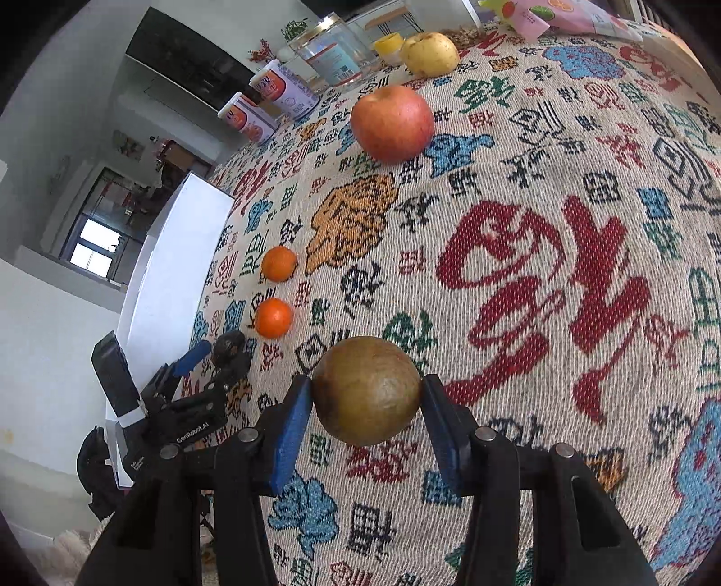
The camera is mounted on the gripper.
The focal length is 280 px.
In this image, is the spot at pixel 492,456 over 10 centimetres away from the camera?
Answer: No.
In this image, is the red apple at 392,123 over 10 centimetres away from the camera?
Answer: Yes.
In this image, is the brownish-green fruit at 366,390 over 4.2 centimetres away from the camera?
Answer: Yes.
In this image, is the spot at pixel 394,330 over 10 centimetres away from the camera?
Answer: Yes.
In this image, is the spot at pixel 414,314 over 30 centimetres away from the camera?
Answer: No.
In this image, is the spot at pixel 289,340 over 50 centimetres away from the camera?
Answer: No.
